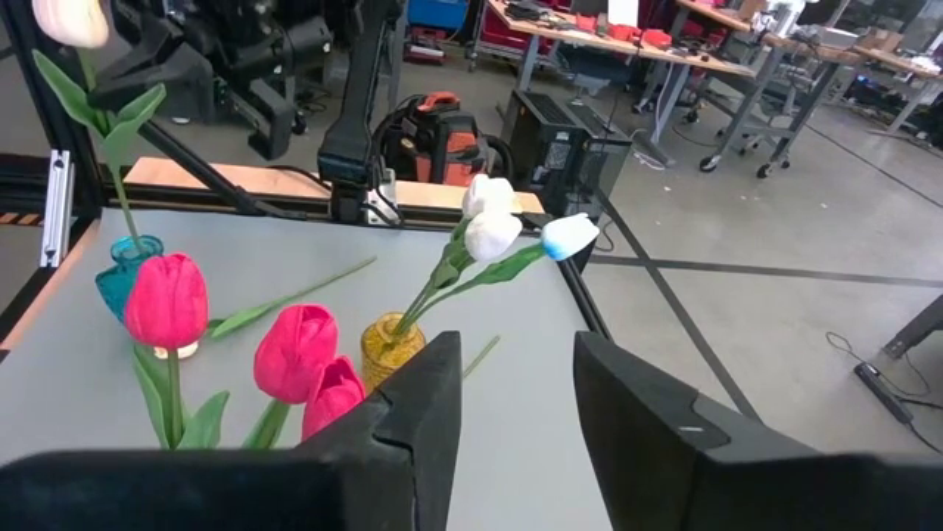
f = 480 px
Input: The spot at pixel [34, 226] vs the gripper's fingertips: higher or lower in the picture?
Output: Higher.
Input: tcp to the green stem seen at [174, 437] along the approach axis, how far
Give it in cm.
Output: 9.9 cm.
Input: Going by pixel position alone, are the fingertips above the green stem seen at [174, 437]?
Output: Yes.
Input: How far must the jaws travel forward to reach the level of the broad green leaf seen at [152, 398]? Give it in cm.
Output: 10.4 cm.
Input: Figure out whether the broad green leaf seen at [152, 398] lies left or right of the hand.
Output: Left.
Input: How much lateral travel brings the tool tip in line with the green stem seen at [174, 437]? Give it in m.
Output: 0.163 m left.
